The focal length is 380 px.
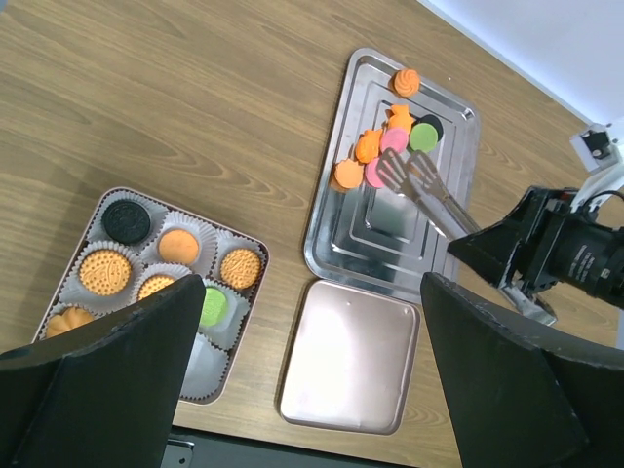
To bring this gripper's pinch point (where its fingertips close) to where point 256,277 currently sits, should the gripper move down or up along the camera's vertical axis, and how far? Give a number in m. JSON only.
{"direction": "down", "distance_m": 0.029}

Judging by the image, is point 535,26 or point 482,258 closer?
point 482,258

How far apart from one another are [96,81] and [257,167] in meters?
0.204

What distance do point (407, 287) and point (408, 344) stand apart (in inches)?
3.30

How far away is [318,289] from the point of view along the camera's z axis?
508 mm

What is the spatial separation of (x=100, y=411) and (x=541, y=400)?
88 mm

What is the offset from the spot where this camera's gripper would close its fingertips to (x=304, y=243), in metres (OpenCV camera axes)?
(-0.012, -0.009, 0.355)

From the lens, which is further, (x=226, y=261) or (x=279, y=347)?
(x=279, y=347)

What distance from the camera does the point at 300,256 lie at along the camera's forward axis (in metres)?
0.504

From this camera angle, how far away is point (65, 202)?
15.84 inches

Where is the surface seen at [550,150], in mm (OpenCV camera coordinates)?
(453, -166, 728)

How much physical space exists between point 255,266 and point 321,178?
0.157 meters

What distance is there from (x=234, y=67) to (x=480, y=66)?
1.458ft

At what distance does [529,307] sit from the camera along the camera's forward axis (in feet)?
1.140

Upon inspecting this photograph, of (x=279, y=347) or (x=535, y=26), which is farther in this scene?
(x=535, y=26)

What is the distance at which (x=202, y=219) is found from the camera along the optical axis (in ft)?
1.416

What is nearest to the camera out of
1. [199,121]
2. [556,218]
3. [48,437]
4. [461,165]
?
[48,437]

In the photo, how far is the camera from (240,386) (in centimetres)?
45.8

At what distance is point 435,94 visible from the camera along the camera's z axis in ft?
2.010

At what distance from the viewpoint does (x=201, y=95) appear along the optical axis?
47.0 centimetres

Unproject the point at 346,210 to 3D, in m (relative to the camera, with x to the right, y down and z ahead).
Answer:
(0.044, -0.038, 0.537)

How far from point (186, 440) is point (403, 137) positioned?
48.3 centimetres

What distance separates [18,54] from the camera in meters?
0.397

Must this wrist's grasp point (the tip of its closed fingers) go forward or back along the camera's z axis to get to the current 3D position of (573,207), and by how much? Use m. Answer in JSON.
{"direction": "forward", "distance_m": 0.169}

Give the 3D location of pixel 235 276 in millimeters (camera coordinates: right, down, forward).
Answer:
(-92, 46, 440)

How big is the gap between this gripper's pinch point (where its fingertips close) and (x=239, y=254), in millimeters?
311

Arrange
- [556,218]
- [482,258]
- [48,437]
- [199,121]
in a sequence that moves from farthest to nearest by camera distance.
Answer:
[199,121], [482,258], [556,218], [48,437]
